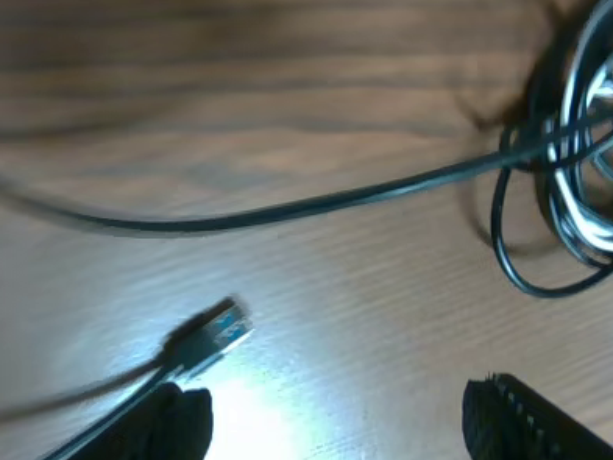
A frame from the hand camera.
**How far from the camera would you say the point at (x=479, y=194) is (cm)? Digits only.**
22.4

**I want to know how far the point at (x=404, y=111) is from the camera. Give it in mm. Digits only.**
206

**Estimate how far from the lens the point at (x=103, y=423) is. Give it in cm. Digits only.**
18.8

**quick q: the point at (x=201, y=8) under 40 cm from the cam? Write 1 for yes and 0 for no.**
1

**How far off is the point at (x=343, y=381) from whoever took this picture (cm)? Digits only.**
21.7

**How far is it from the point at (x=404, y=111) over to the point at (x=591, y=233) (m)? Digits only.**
0.104

